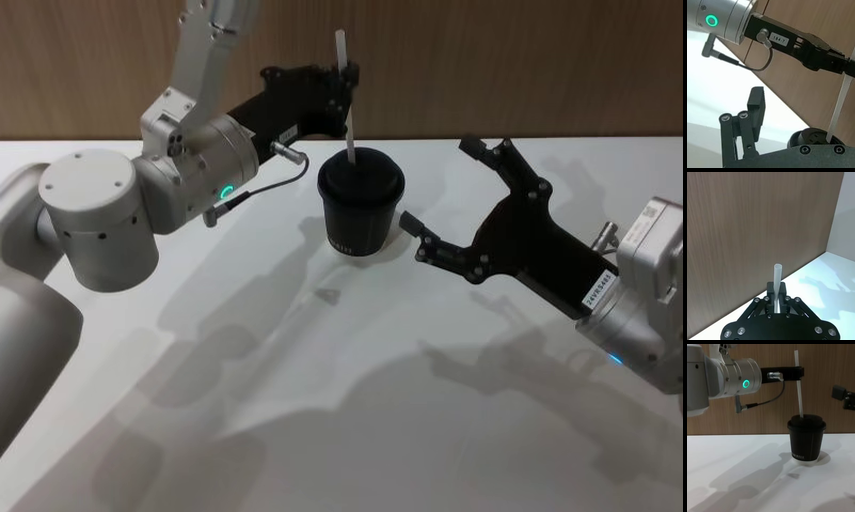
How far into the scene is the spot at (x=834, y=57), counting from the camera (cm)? roughly 27.4 centimeters
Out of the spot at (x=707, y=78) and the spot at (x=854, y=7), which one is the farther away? the spot at (x=707, y=78)
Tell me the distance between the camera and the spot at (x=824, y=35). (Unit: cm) roughly 67.7 centimeters
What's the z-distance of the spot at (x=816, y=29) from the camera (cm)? roughly 70.8 centimeters
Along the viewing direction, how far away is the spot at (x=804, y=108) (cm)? roughly 72.6 centimeters
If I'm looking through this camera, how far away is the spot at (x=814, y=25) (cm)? roughly 71.6 centimeters
